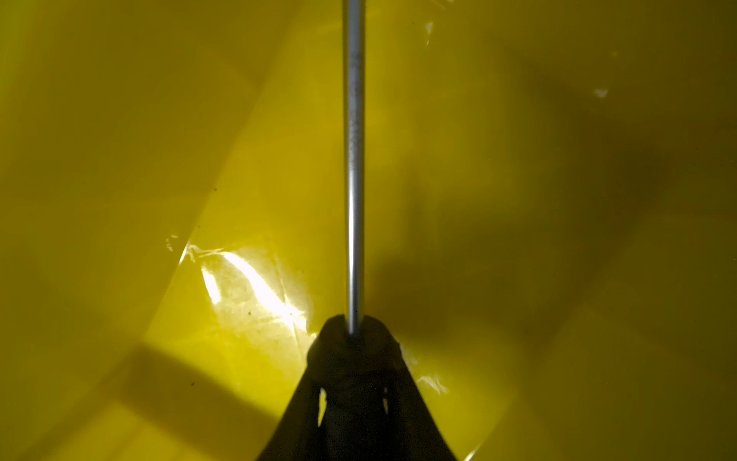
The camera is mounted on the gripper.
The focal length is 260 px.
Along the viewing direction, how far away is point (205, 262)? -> 11.4 centimetres, roughly.
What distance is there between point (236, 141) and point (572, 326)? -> Straight line: 15.8 centimetres.
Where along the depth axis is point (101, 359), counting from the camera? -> Looks like 10.0 centimetres.
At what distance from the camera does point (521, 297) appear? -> Somewhere near 11.2 centimetres.
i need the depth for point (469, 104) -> 10.3 centimetres, roughly.
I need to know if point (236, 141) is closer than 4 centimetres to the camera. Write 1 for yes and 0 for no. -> 0
